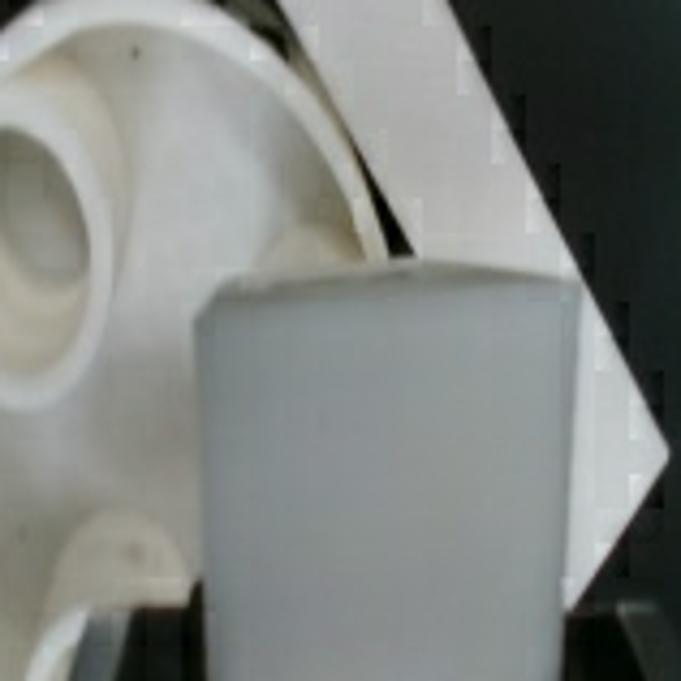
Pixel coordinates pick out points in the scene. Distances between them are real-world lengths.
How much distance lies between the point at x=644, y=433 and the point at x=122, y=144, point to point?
approximately 108 mm
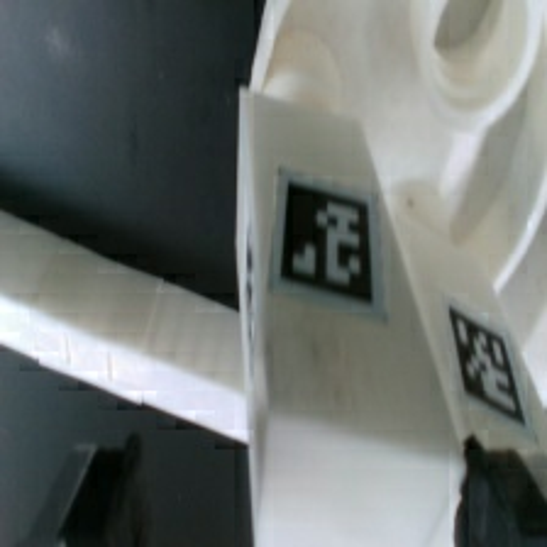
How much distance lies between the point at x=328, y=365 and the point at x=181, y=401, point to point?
approximately 130 mm
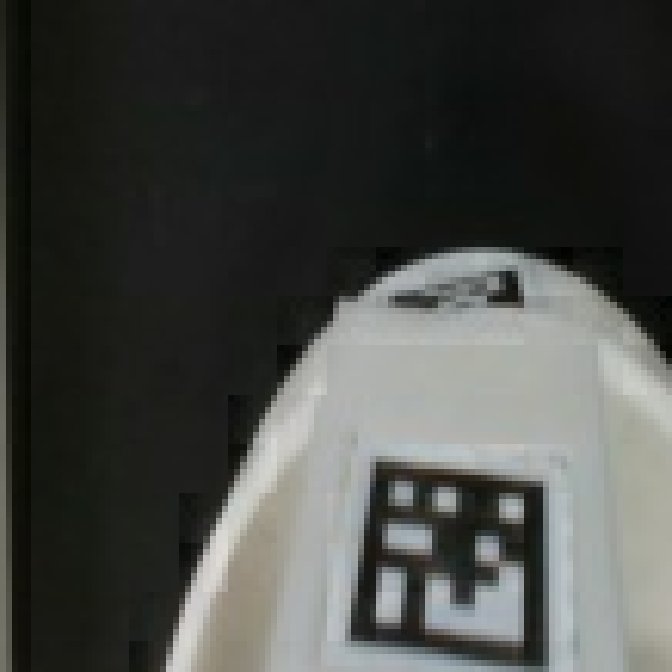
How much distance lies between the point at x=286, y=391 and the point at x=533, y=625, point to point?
approximately 64 mm
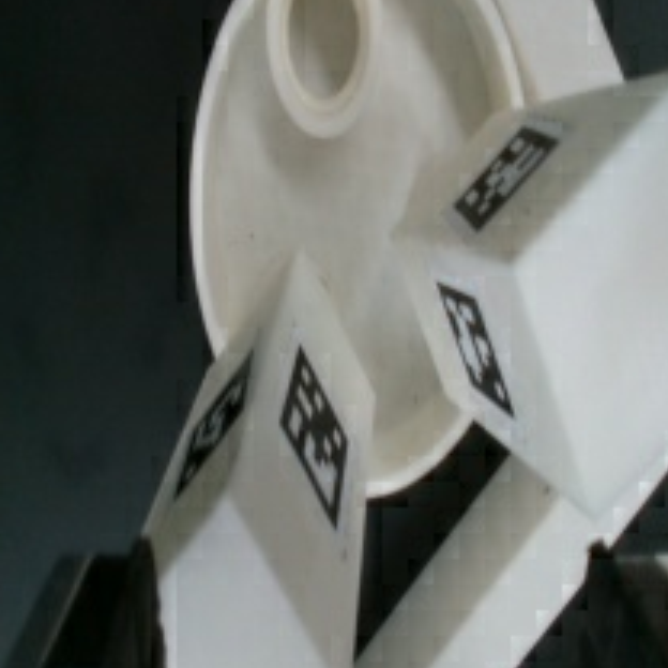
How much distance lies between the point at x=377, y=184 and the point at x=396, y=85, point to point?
approximately 19 mm
